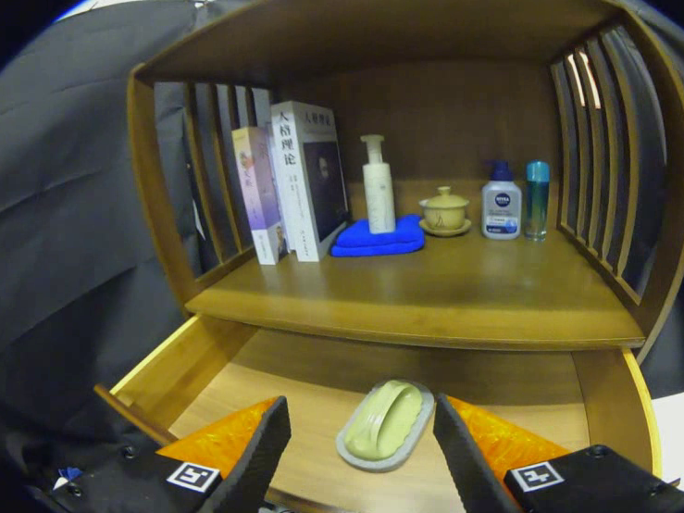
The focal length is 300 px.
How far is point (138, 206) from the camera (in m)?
0.705
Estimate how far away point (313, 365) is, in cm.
38.9
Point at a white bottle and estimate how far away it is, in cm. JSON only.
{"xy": [501, 202], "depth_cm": 41.2}
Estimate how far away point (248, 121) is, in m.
0.430
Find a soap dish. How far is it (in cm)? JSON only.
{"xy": [386, 425], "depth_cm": 25.7}
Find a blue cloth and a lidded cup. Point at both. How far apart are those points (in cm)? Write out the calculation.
Blue cloth: at (370, 239), depth ≈ 42.9 cm
Lidded cup: at (445, 211), depth ≈ 44.0 cm
Gap across the image ≈ 12.6 cm
Depth gap = 44.0 − 42.9 = 1.1 cm
Straight-line distance = √(gap across the image² + depth gap²) = √(12.6² + 1.1²) = 12.6 cm
